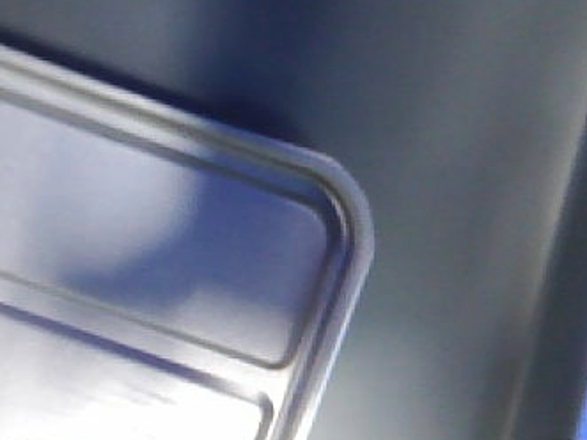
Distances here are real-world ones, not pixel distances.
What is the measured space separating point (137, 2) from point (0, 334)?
0.071 meters

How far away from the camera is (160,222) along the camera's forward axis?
165 millimetres

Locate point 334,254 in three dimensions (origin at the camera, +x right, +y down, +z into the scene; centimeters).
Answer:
(0.8, 0.6, 16.2)

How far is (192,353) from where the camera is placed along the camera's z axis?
16.6 cm

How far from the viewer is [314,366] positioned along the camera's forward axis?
16.3 cm

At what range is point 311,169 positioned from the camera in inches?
6.35

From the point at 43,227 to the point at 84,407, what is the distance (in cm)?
3.5

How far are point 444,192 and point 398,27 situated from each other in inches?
1.39

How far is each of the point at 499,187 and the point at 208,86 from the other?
0.207ft

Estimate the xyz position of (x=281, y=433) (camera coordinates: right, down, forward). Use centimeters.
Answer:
(-0.2, 4.1, 16.5)

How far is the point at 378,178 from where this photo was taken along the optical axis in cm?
18.2

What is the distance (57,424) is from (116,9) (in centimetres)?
8.3

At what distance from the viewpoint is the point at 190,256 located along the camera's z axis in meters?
0.165

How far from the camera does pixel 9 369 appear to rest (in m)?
0.167

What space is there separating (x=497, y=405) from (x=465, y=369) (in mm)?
10

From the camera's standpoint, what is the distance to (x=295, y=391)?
0.165 meters

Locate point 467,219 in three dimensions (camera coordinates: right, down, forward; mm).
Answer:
(36, 0, 183)

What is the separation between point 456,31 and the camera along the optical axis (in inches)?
7.22
